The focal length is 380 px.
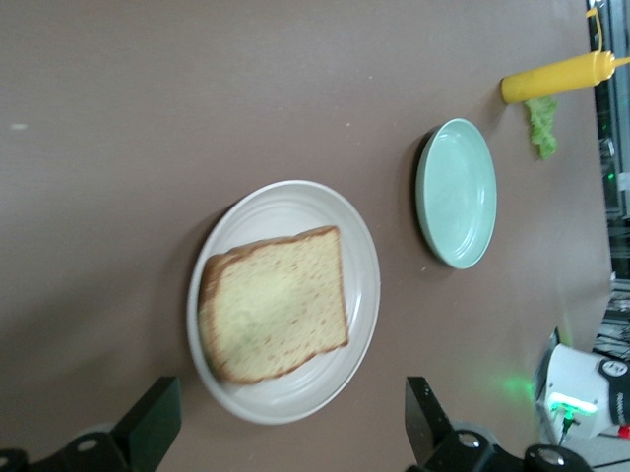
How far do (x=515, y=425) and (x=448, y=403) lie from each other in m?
0.28

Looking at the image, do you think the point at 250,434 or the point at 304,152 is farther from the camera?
the point at 304,152

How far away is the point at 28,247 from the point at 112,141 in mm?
82

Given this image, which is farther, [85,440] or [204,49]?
[204,49]

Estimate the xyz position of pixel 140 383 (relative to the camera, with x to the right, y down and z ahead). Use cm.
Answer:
(-12.1, 9.7, 25.9)

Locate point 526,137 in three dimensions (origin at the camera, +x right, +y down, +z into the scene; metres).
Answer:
(0.408, -0.203, 0.743)

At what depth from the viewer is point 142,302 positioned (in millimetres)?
260

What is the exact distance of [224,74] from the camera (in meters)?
0.30

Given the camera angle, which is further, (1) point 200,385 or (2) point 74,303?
(1) point 200,385

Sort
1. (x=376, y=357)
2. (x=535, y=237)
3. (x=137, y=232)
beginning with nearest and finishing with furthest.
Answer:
1. (x=137, y=232)
2. (x=376, y=357)
3. (x=535, y=237)

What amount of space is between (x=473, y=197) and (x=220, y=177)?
409mm

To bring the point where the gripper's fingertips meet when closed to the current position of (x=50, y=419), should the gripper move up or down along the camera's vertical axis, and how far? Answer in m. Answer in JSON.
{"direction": "down", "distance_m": 0.044}

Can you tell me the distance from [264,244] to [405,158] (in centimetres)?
24.0

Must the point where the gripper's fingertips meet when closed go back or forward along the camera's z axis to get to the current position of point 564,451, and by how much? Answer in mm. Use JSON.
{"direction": "back", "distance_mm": 70}

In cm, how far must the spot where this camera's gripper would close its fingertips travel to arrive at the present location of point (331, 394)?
20.2

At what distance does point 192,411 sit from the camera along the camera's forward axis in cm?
28.4

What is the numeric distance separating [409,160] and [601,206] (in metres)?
1.07

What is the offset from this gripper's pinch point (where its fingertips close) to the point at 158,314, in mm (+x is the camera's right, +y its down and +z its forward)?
(-102, -10, 103)

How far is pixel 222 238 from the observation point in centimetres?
28.6

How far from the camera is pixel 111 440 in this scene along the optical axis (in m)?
0.11

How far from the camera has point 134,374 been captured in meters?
0.26

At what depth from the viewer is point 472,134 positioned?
0.53 meters

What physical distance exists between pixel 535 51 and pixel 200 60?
2.524ft

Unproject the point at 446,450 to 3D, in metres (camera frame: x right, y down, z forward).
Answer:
(0.034, 0.055, 0.100)

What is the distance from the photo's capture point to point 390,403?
0.45 metres

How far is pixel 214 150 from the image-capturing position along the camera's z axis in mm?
295

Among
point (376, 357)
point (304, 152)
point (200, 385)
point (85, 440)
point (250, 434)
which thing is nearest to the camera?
point (85, 440)
